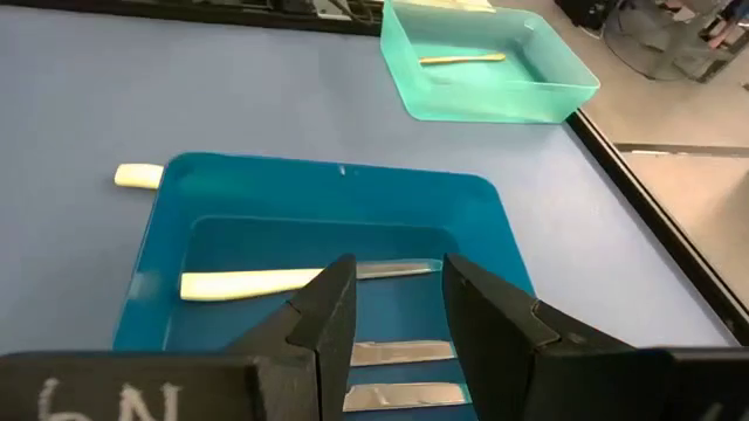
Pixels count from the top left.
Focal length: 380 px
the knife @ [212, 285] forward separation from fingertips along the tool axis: 136 millimeters
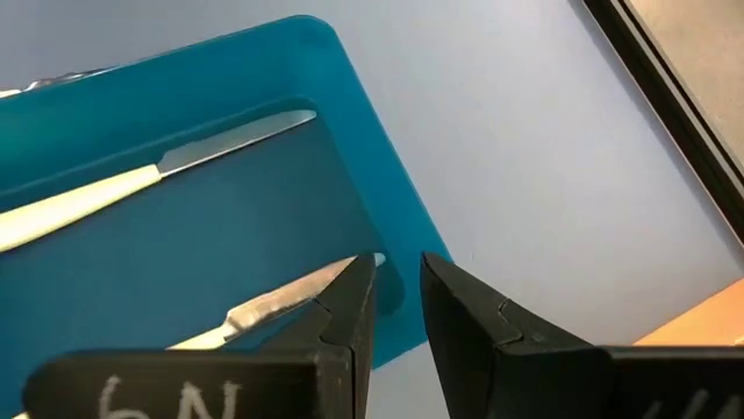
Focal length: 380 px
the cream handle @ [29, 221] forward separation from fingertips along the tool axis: 102 millimeters
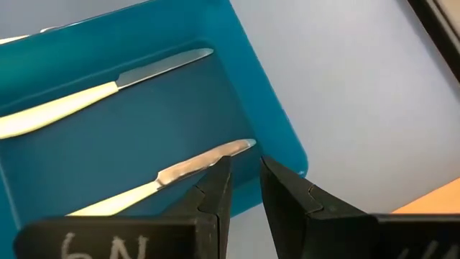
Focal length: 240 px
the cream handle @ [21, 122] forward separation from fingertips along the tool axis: 109 millimeters
